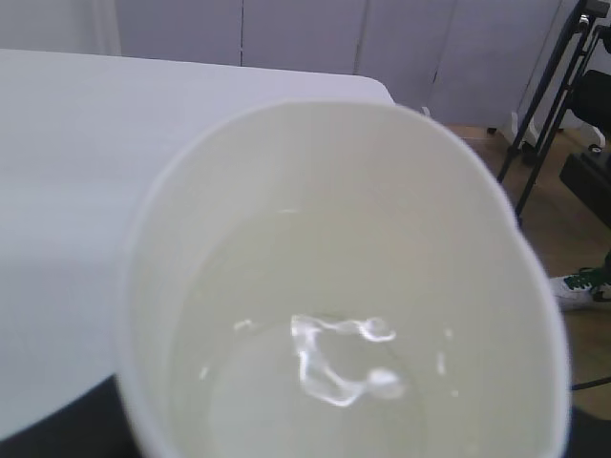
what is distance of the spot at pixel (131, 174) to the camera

About 13.1in.

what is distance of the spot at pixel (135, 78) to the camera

About 18.4in.

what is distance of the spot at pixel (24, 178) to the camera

About 12.3in.

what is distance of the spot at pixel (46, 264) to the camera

About 10.0in.

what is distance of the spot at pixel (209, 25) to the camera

About 53.4in.

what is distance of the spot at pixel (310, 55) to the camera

About 58.8in.

